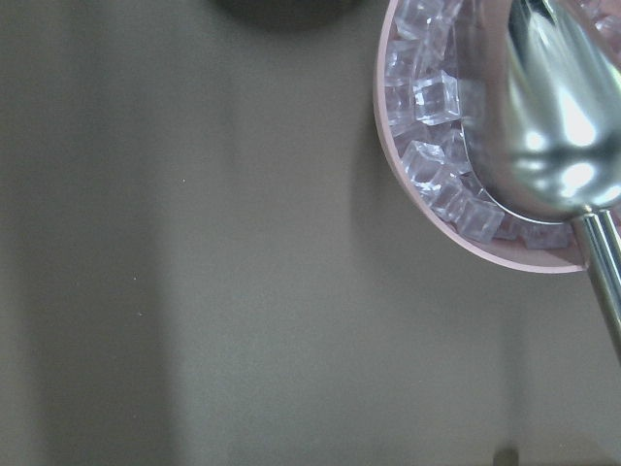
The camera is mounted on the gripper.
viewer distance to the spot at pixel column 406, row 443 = 34.6 cm.
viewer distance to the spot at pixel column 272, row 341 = 32.3 cm.
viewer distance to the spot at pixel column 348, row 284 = 32.4 cm.
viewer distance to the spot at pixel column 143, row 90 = 29.1 cm.
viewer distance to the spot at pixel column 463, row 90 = 25.2 cm.
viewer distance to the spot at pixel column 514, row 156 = 23.3 cm.
